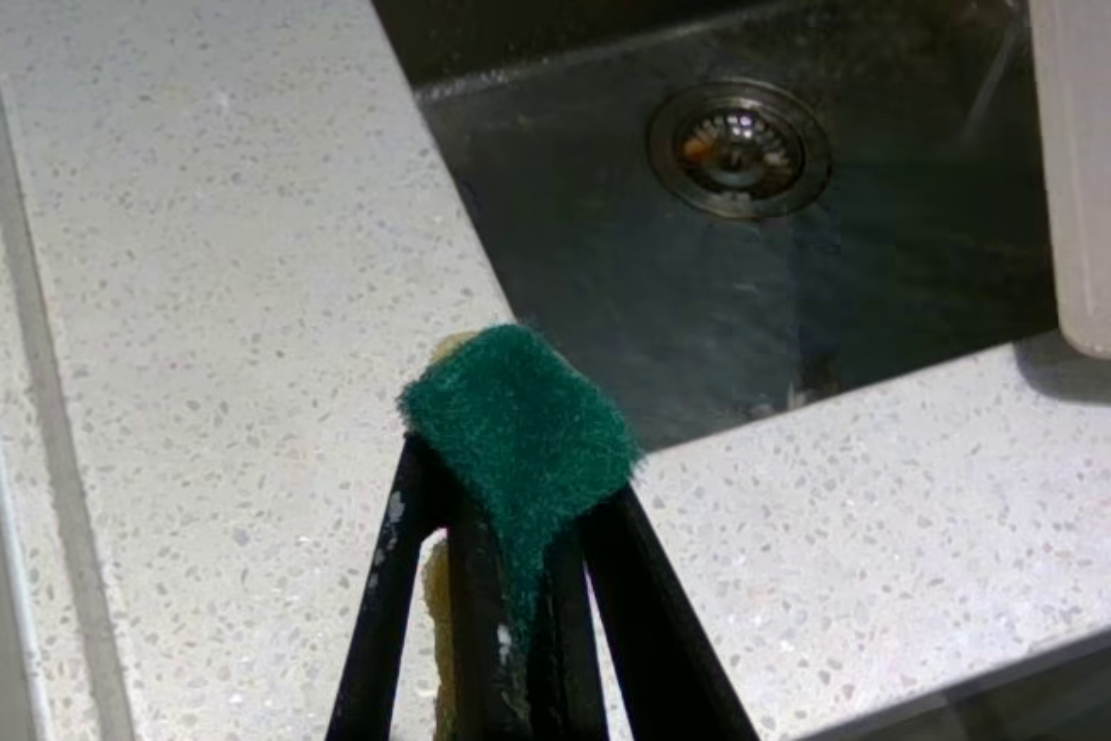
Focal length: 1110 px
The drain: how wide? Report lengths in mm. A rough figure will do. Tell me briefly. 115 mm, roughly.
